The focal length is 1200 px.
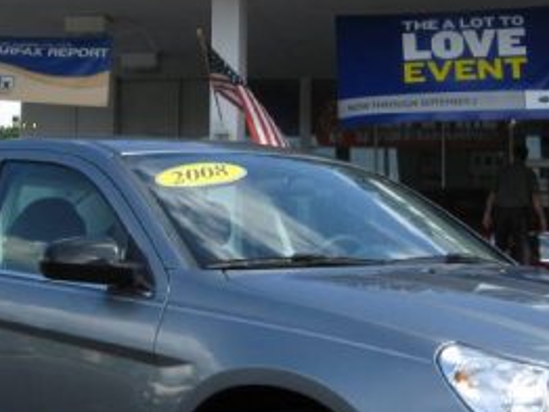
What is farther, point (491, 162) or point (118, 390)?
point (491, 162)

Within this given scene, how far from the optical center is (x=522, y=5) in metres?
15.2

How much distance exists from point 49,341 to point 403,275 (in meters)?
1.29

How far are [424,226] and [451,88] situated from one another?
1001 centimetres

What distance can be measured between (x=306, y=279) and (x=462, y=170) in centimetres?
1664

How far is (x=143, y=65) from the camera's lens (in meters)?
19.5

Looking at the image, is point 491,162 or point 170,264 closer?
point 170,264

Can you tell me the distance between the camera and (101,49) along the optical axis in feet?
51.3

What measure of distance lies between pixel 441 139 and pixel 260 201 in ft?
52.0

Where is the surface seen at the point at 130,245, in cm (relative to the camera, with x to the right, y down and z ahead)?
(-51, 14, 425)

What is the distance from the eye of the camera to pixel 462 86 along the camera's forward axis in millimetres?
14733

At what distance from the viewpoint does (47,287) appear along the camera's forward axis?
14.5 ft

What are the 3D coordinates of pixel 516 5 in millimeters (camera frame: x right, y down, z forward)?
(3074, -2556, 15233)

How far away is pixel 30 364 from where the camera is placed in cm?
433

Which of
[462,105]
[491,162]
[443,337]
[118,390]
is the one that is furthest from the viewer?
[491,162]

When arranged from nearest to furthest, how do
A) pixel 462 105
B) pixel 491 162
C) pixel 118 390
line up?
pixel 118 390 < pixel 462 105 < pixel 491 162

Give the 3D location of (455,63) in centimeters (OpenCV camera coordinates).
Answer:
(224, -176, 1480)

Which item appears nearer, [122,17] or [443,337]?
[443,337]

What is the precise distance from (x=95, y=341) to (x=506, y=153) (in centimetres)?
1652

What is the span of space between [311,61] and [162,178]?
1578 centimetres

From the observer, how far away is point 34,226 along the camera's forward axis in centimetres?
468

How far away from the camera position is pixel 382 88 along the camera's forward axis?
1508 cm

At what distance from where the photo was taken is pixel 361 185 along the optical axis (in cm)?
508
